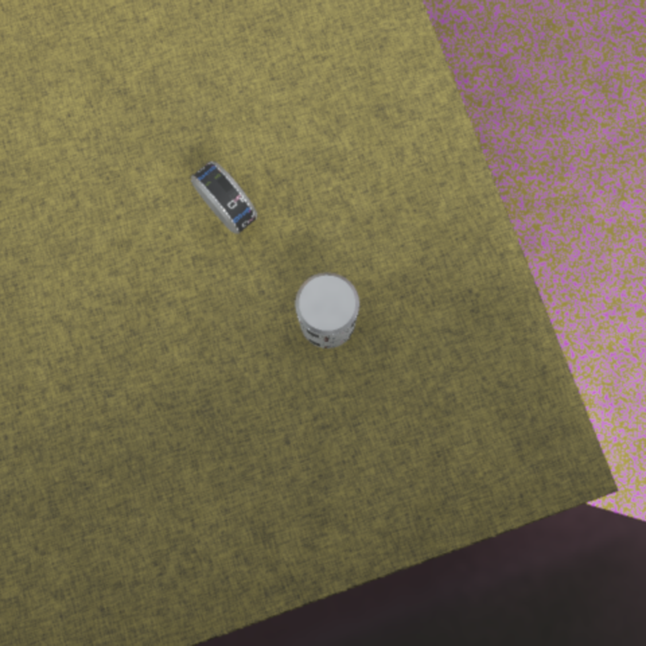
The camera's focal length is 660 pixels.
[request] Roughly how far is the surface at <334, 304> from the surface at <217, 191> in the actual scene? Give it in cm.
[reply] 19.2 cm
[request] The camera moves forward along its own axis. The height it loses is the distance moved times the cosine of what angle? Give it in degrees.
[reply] 9 deg
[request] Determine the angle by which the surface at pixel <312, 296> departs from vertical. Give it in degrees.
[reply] 90 deg
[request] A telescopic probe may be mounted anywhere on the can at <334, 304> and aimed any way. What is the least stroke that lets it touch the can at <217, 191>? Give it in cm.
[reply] 11.1 cm
